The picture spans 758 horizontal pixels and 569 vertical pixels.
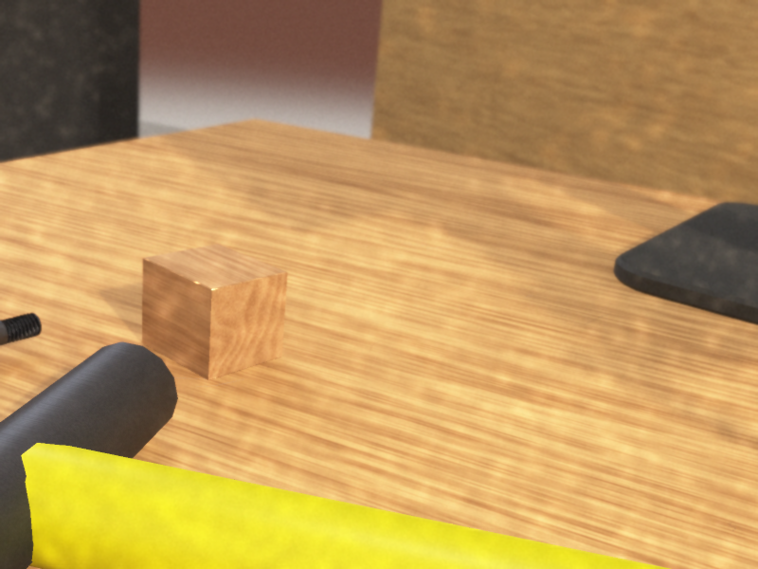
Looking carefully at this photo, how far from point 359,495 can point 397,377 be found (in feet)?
0.239

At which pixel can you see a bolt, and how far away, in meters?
[19, 328], 0.277 meters

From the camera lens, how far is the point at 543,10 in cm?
412.1

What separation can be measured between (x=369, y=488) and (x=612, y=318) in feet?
0.579

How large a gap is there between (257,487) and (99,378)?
2.31 inches

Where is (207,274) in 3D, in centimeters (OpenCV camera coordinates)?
(-5.4, -0.3, 27.8)

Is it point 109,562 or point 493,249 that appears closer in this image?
point 109,562

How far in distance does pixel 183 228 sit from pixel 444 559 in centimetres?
29.9

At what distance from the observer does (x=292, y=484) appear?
0.225 meters

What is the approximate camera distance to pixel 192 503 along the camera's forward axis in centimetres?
17.1

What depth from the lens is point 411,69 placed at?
199.86 inches

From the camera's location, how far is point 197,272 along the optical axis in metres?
0.279

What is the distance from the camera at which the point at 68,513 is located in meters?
0.171

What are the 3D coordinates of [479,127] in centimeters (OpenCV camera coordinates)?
(52.5, -81.6, 459.8)

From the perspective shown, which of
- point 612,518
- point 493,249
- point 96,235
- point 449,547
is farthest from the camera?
point 493,249

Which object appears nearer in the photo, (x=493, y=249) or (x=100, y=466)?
(x=100, y=466)

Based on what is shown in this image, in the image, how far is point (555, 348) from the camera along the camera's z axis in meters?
0.330

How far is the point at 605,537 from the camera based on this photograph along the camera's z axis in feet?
0.710
